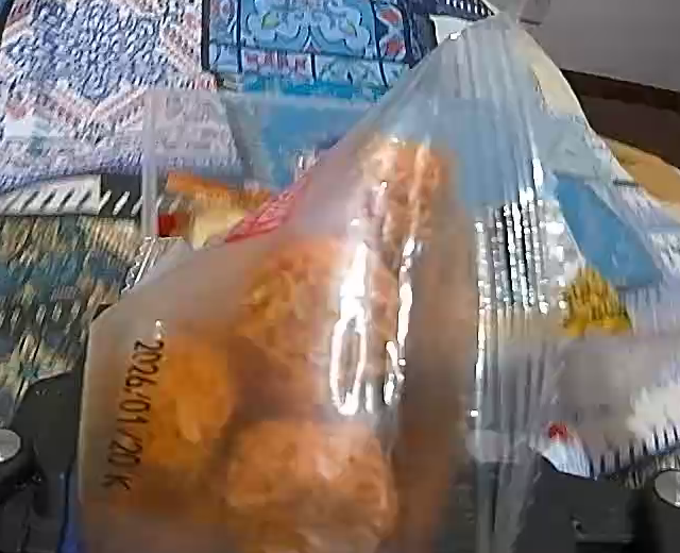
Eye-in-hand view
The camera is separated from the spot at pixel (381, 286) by 3 in.
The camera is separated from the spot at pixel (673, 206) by 20 in.
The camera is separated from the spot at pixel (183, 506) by 3 in.
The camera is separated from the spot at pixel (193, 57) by 20 in.
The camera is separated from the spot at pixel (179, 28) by 20 in.
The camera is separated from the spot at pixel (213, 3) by 20 in.
